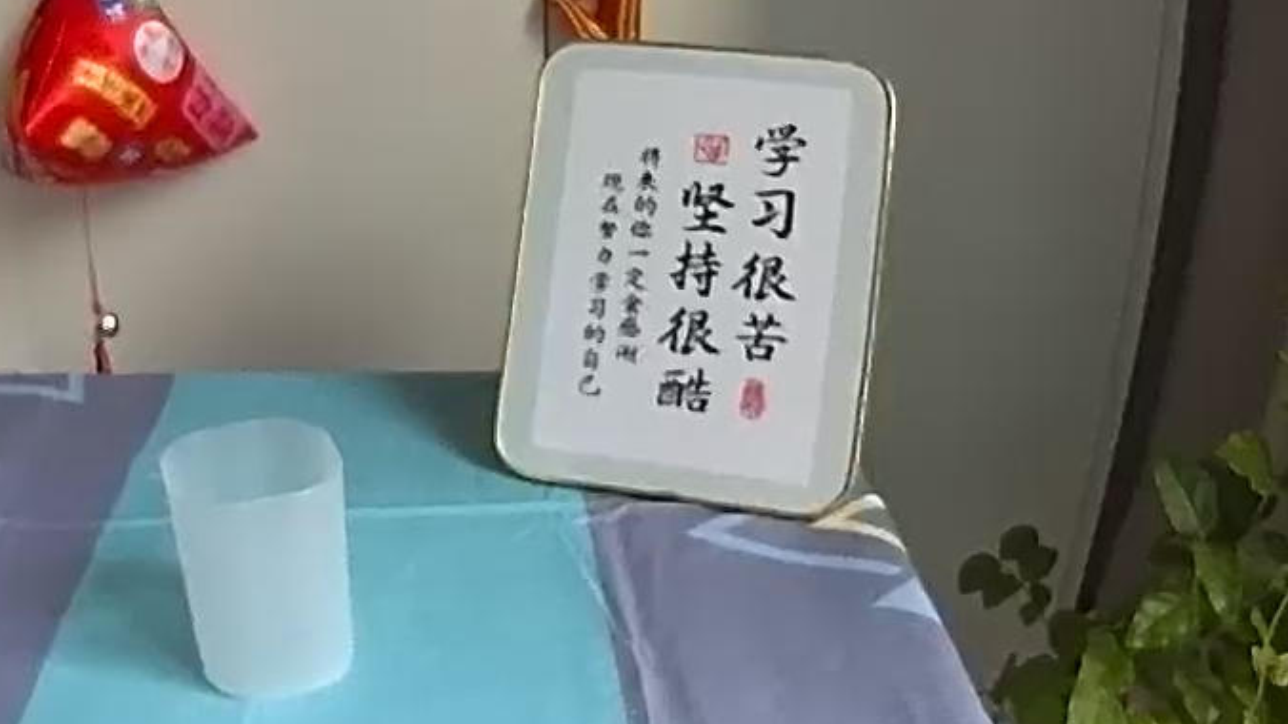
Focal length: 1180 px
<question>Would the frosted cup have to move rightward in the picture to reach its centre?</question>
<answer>Yes</answer>
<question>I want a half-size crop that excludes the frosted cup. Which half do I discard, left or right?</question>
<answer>Left</answer>
